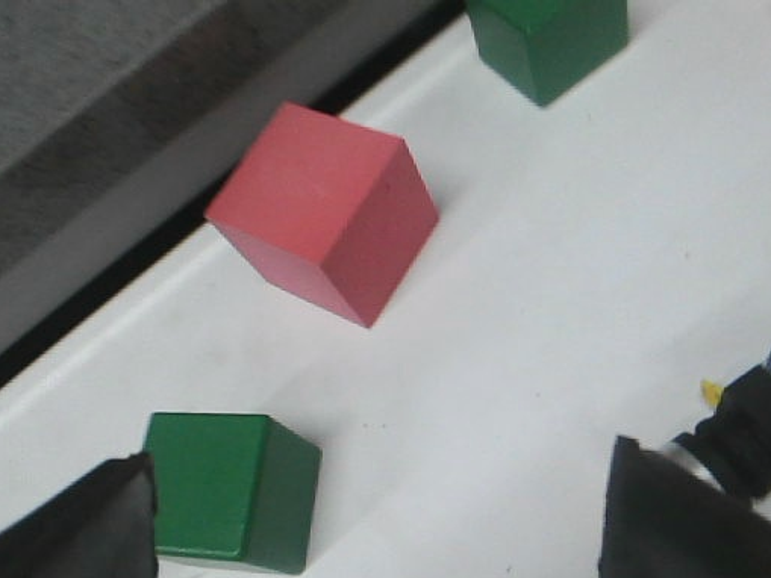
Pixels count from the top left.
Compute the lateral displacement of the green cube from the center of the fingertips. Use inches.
1.8 to the left
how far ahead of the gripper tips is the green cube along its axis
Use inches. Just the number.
4.4
